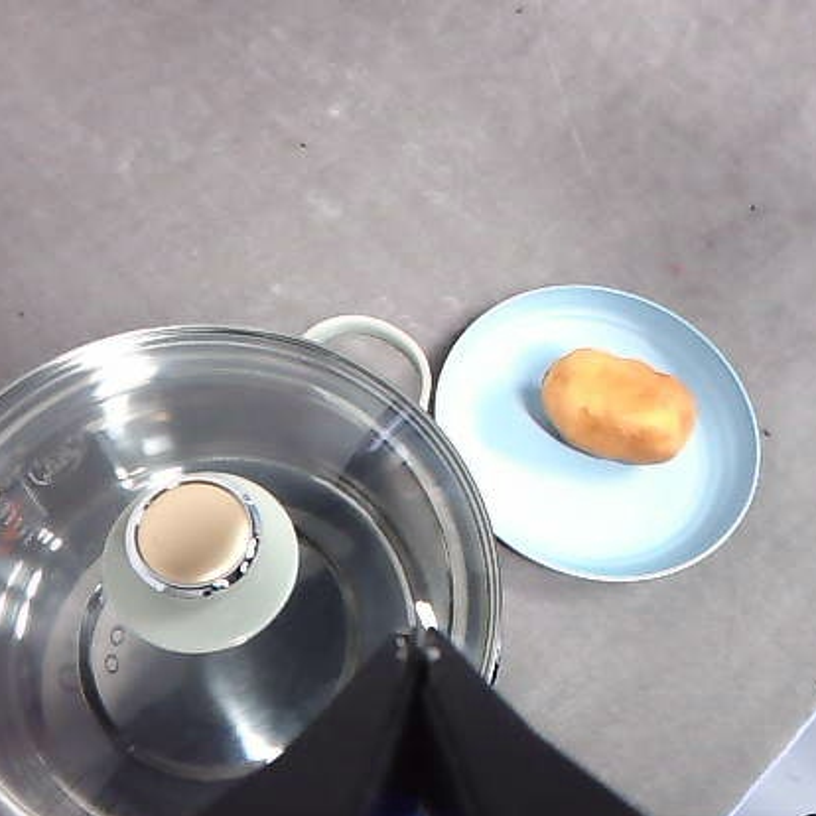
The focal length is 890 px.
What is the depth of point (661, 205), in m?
0.645
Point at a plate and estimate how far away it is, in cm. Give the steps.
Location: (639, 517)
Edges: (532, 290), (677, 571)
Size in pixels = sqrt((677 - 532)**2 + (571 - 290)**2) = 316 px
True size ~ 20.1 cm
Distance from the camera = focal length * true size / size in pixels = 890 * 20.1 / 316 = 56.6 cm
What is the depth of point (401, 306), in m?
0.587
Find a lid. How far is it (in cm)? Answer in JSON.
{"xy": [6, 513], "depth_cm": 38.0}
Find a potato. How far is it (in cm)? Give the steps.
Location: (619, 405)
Edges: (541, 386), (692, 428)
Size in pixels = sqrt((692 - 541)**2 + (428 - 386)**2) = 157 px
True size ~ 9.0 cm
Distance from the camera = focal length * true size / size in pixels = 890 * 9.0 / 157 = 51.0 cm
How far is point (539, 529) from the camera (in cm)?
52.9
